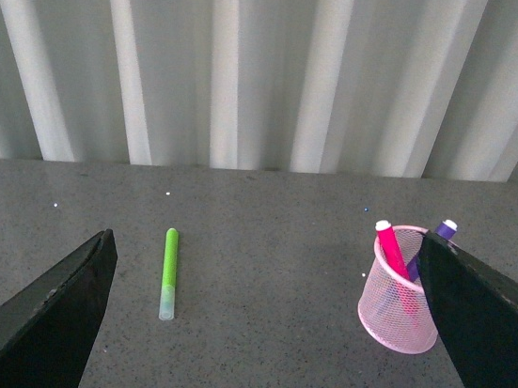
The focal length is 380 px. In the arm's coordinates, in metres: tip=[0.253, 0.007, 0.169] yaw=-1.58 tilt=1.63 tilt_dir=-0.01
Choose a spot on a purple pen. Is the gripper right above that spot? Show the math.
Purple pen: at (447, 225)
Where the gripper would land: below the picture
Gap right in the picture ≈ 0.213 m
Gap up in the picture ≈ 0.223 m
Picture right, in the arm's axes = (cos(yaw), sin(yaw)) = (cos(-1.58), sin(-1.58)) = (-0.009, -1.000)
Picture up, in the arm's axes = (-sin(yaw), cos(yaw)) = (1.000, -0.009)
Move = gap right × picture right + gap up × picture up = 0.213 × (-0.009, -1.000) + 0.223 × (1.000, -0.009) = (0.221, -0.215) m
Target = tip + move = (0.253, 0.007) + (0.221, -0.215) = (0.474, -0.208) m
Length of the move = √(0.221² + (-0.215)²) = 0.308 m
Lined up (within 0.02 m)? 0.308 ≥ 0.02, so no
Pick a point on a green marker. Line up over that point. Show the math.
Green marker: at (169, 268)
Where the gripper would land: below the picture
Gap right in the picture ≈ -0.073 m
Gap up in the picture ≈ 0.268 m
Picture right, in the arm's axes = (cos(yaw), sin(yaw)) = (cos(-1.58), sin(-1.58)) = (-0.009, -1.000)
Picture up, in the arm's axes = (-sin(yaw), cos(yaw)) = (1.000, -0.009)
Move = gap right × picture right + gap up × picture up = -0.073 × (-0.009, -1.000) + 0.268 × (1.000, -0.009) = (0.269, 0.071) m
Target = tip + move = (0.253, 0.007) + (0.269, 0.071) = (0.522, 0.078) m
Length of the move = √(0.269² + 0.071²) = 0.278 m
Lined up already (within 0.02 m)? 0.278 ≥ 0.02, so no
